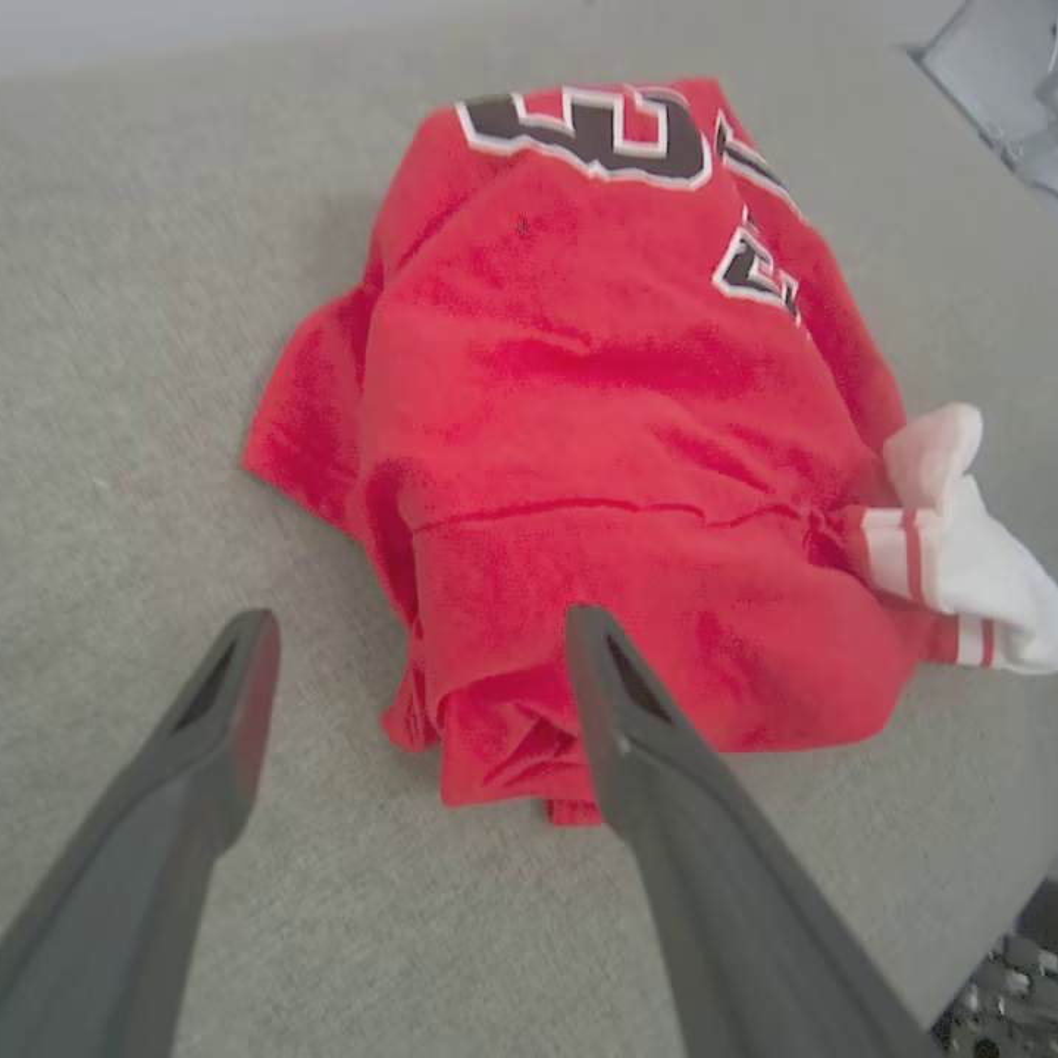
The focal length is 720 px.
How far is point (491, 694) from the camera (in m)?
0.181
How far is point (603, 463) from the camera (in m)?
0.193
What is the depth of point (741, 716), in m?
0.198
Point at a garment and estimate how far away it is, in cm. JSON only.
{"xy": [584, 413], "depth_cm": 20.4}
